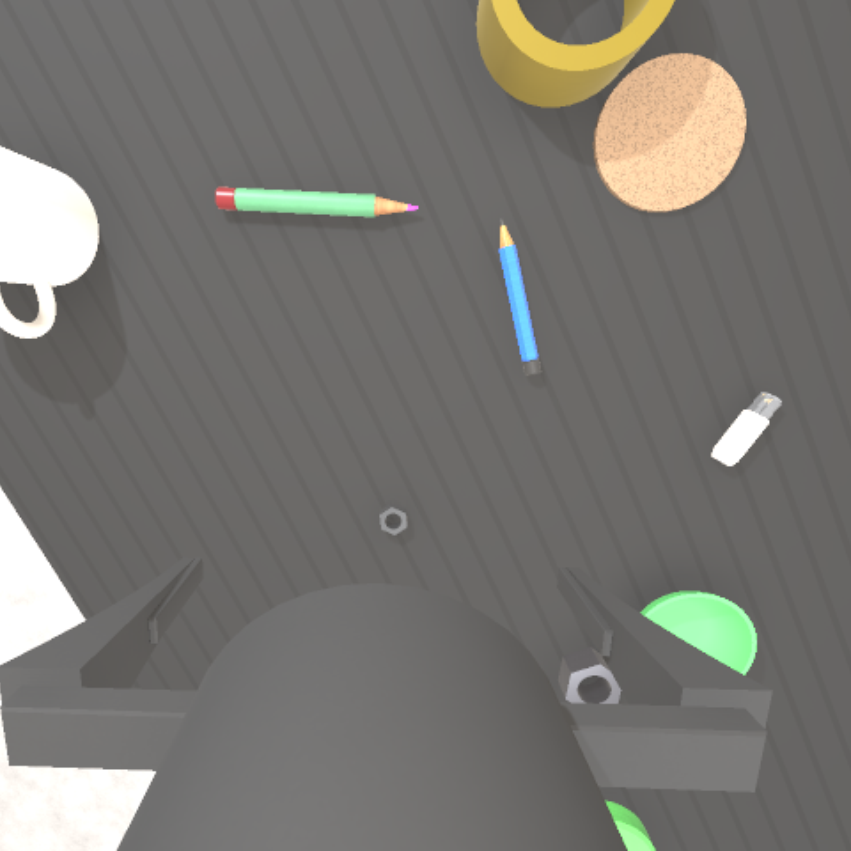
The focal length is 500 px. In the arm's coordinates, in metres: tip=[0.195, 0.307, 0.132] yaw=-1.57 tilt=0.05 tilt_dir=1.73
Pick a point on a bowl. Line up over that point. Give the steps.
Bowl: pixel (708, 626)
Spot straight below the gripper: (397, 416)
Error right in the image: about 0.236 m
Error up in the image: about -0.153 m
Image right, in the arm's axes = (cos(yaw), sin(yaw)) = (cos(-1.57), sin(-1.57)) = (0.001, -1.000)
Image up, in the arm's axes = (-sin(yaw), cos(yaw)) = (1.000, 0.001)
Move = error right * image right + error up * image up = 0.236 * (0.001, -1.000) + (-0.153) * (1.000, 0.001) = (-0.153, -0.236) m
New position = tip + move = (0.195, 0.307) + (-0.153, -0.236) = (0.042, 0.071) m
Length of the move = sqrt((-0.153)^2 + (-0.236)^2) = 0.281 m
Lined up already (within 0.02 m)? 0.281 >= 0.02, so no
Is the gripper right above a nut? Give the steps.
Nut: pixel (392, 527)
Spot straight below the gripper: (397, 416)
Error right in the image: about -0.001 m
Error up in the image: about -0.083 m
Image right, in the arm's axes = (cos(yaw), sin(yaw)) = (cos(-1.57), sin(-1.57)) = (0.001, -1.000)
Image up, in the arm's axes = (-sin(yaw), cos(yaw)) = (1.000, 0.001)
Move = error right * image right + error up * image up = -0.001 * (0.001, -1.000) + (-0.083) * (1.000, 0.001) = (-0.083, 0.001) m
New position = tip + move = (0.195, 0.307) + (-0.083, 0.001) = (0.112, 0.308) m
Length of the move = sqrt((-0.083)^2 + 0.001^2) = 0.083 m
Lined up (within 0.02 m)? 0.083 >= 0.02, so no
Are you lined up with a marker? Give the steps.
Marker: pixel (307, 202)
Spot straight below the gripper: (397, 416)
Error right in the image: about -0.061 m
Error up in the image: about 0.142 m
Image right, in the arm's axes = (cos(yaw), sin(yaw)) = (cos(-1.57), sin(-1.57)) = (0.001, -1.000)
Image up, in the arm's axes = (-sin(yaw), cos(yaw)) = (1.000, 0.001)
Move = error right * image right + error up * image up = -0.061 * (0.001, -1.000) + 0.142 * (1.000, 0.001) = (0.142, 0.061) m
New position = tip + move = (0.195, 0.307) + (0.142, 0.061) = (0.337, 0.368) m
Length of the move = sqrt(0.142^2 + 0.061^2) = 0.155 m
Lined up (within 0.02 m)? 0.155 >= 0.02, so no
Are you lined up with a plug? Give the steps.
Plug: pixel (745, 429)
Spot straight below the gripper: (397, 416)
Error right in the image: about 0.234 m
Error up in the image: about -0.001 m
Image right, in the arm's axes = (cos(yaw), sin(yaw)) = (cos(-1.57), sin(-1.57)) = (0.001, -1.000)
Image up, in the arm's axes = (-sin(yaw), cos(yaw)) = (1.000, 0.001)
Move = error right * image right + error up * image up = 0.234 * (0.001, -1.000) + (-0.001) * (1.000, 0.001) = (-0.001, -0.234) m
New position = tip + move = (0.195, 0.307) + (-0.001, -0.234) = (0.194, 0.073) m
Length of the move = sqrt((-0.001)^2 + (-0.234)^2) = 0.234 m
Lined up (within 0.02 m)? 0.234 >= 0.02, so no
